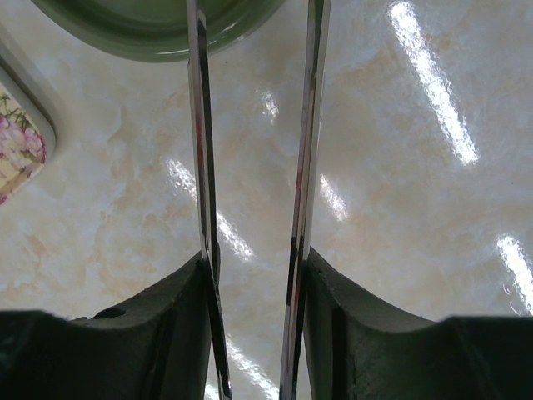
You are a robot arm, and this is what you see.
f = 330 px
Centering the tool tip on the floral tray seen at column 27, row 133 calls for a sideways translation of 150mm left.
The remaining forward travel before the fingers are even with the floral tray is 87mm.
